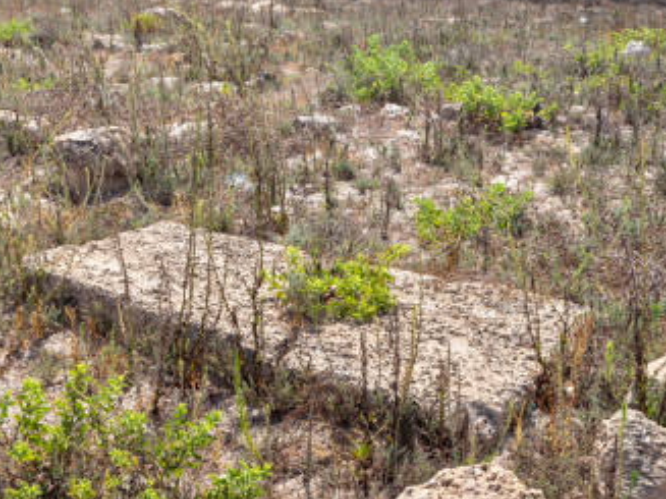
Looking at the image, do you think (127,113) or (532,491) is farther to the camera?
(127,113)

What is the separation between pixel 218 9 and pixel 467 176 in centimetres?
862

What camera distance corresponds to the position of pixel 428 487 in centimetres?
264

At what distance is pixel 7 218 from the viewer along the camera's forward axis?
14.9 ft

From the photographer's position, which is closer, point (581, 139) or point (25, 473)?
point (25, 473)

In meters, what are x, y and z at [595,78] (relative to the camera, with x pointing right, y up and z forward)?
(2.64, 1.71, 8.59)

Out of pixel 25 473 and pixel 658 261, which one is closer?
pixel 25 473

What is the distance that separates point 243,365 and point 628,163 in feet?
13.3

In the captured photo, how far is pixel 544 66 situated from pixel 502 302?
6579 mm

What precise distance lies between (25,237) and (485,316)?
2680 mm

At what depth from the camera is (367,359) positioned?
11.2 feet

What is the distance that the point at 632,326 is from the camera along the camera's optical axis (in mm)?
3946

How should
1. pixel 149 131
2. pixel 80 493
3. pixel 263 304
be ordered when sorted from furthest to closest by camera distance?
1. pixel 149 131
2. pixel 263 304
3. pixel 80 493

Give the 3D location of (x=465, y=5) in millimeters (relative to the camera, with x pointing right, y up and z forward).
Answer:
(2511, 4648, 16261)

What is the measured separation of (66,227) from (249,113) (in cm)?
140

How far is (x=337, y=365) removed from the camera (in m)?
3.52

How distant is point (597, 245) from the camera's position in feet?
16.7

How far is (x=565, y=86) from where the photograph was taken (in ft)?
29.3

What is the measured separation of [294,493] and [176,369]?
0.94 meters

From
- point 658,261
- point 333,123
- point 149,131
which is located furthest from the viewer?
point 333,123

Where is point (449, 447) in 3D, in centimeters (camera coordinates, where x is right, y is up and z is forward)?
(46, -78, 322)

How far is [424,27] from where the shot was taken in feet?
41.3

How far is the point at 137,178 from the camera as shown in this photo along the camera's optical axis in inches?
238
